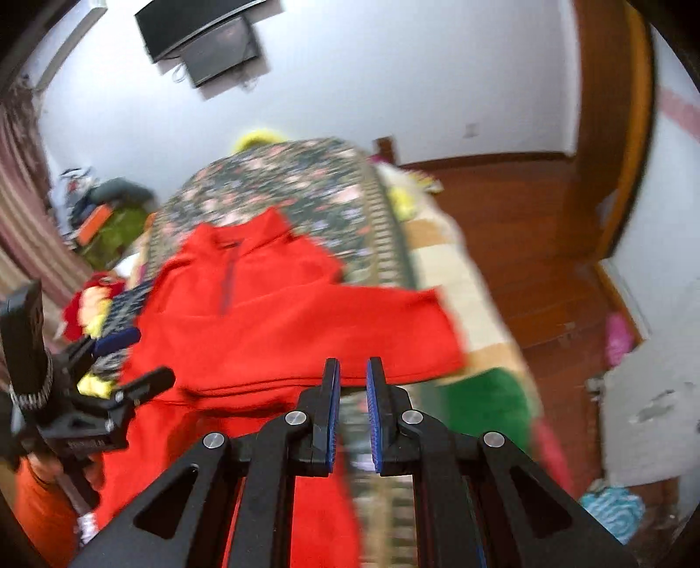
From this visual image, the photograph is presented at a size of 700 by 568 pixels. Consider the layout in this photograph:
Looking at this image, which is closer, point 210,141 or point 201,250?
point 201,250

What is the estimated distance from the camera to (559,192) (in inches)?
45.87

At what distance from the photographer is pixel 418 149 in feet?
4.753

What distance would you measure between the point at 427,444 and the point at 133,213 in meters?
2.141

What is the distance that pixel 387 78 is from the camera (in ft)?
3.574

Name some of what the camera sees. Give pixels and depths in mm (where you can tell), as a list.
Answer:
- pullover (263,323)
- wooden floor (547,262): 923 mm
- wall screen (219,48)
- green cloth (486,402): 236 mm

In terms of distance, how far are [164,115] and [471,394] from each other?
1901mm

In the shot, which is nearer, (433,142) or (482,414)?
(482,414)

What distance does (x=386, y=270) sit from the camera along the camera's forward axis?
36.1 cm

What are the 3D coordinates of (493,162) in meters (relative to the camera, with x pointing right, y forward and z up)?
(0.945, 1.472, 0.895)

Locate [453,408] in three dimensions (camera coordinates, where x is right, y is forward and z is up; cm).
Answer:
(10.0, 23.6, -11.2)

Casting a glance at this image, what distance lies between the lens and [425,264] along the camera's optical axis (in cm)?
36.5

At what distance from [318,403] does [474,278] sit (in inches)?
13.28

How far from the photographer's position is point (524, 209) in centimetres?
114.6

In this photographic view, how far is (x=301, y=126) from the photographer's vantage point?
50.77 inches

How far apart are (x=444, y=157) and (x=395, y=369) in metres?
1.649

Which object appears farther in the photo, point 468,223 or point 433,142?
point 433,142

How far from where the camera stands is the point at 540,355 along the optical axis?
0.722m
